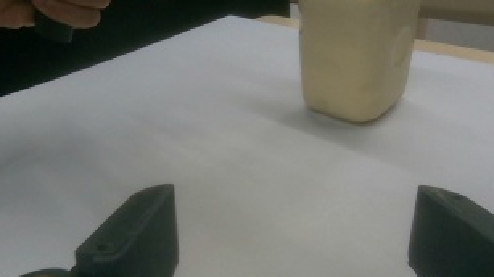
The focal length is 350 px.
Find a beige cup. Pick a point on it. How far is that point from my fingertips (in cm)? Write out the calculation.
Where the fingertips would meet: pixel (289, 202), depth ≈ 11.2 cm
Beige cup: pixel (358, 24), depth ≈ 26.8 cm
Ahead = object depth − fingertip depth = 26.8 − 11.2 = 15.6 cm
Right of the fingertips ≈ 6.5 cm
Down from the fingertips ≈ -12.7 cm
Distance = √(ahead² + right² + down²) = √(15.6² + 6.5² + (-12.7)²) = 21.1 cm
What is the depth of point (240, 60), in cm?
47.5
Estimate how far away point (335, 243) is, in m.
0.221
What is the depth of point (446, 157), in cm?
27.7
